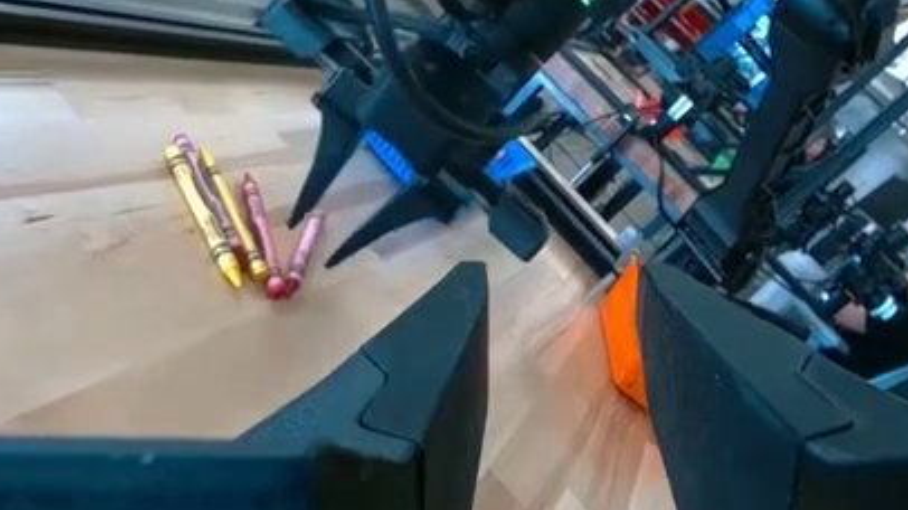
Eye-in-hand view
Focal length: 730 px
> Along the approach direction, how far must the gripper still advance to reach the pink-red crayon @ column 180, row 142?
282 mm
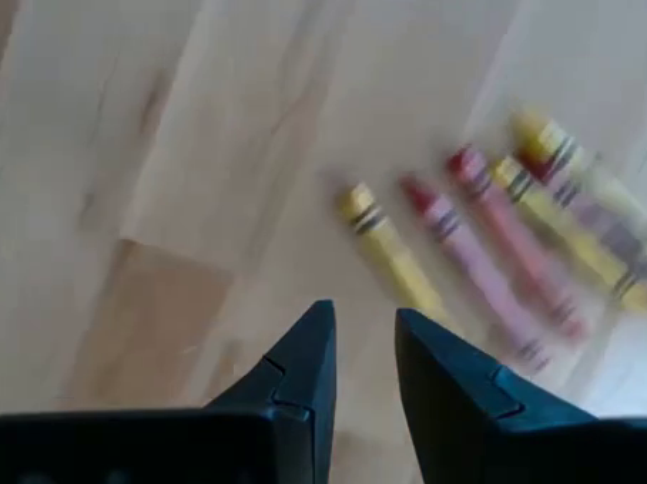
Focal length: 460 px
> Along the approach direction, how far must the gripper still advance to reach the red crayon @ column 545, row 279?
58 mm
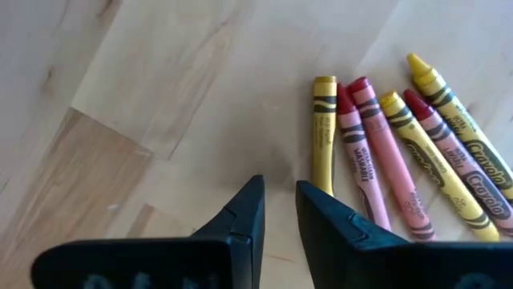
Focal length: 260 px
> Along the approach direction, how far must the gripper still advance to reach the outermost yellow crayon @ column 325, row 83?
8 mm
